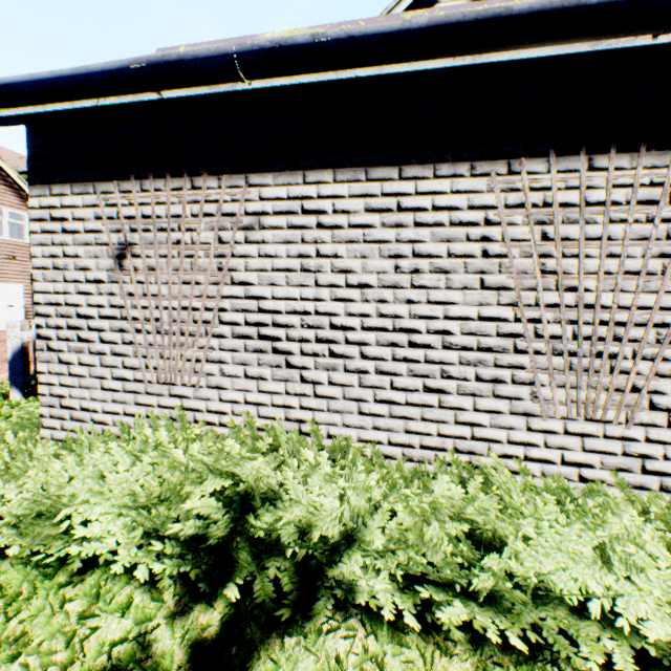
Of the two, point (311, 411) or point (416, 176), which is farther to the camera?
point (311, 411)

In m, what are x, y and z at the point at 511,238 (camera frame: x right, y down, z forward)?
(1.28, -0.71, 2.45)

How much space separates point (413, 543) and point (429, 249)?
202cm

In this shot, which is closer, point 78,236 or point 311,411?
point 311,411

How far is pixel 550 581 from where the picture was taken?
188cm

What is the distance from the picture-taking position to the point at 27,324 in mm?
6020

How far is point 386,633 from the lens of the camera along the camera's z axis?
78.1 inches

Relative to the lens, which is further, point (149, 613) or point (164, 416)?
point (164, 416)

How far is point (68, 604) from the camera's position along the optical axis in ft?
7.48

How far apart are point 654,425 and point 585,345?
0.72 meters

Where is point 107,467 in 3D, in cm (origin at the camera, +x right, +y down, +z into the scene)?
(-163, 94, 240)

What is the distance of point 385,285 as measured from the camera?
105 inches

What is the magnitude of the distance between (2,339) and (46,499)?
17390 mm

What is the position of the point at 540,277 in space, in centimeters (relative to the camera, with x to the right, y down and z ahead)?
(147, -42, 241)

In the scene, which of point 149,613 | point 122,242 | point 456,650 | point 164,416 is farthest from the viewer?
point 122,242

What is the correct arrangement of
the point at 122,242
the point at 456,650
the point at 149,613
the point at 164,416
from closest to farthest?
the point at 456,650 → the point at 149,613 → the point at 164,416 → the point at 122,242

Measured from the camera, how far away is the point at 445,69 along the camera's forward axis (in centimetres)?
233

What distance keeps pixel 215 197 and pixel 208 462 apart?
85.0 inches

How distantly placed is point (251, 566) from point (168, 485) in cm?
78

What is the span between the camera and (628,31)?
196 centimetres

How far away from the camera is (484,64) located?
7.44 ft

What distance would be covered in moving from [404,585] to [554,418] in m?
1.57

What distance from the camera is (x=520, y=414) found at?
253cm
